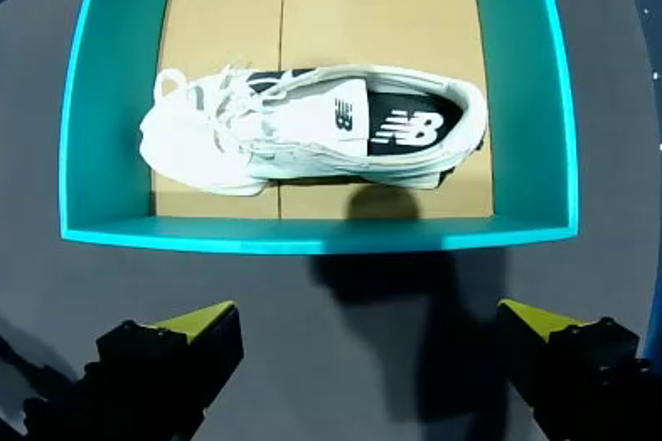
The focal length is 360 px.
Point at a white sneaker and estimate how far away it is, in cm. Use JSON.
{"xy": [234, 130], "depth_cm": 23.8}
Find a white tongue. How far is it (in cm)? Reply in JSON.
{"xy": [329, 111], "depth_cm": 24.0}
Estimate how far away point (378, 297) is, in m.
0.342
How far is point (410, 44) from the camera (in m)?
0.344
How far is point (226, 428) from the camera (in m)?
0.327
